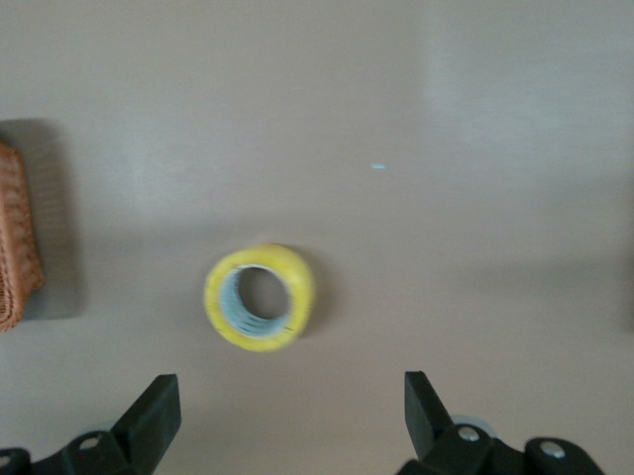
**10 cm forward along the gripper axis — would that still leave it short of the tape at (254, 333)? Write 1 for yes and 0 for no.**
1

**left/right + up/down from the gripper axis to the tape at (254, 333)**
Go 55 mm to the left and 66 mm down.

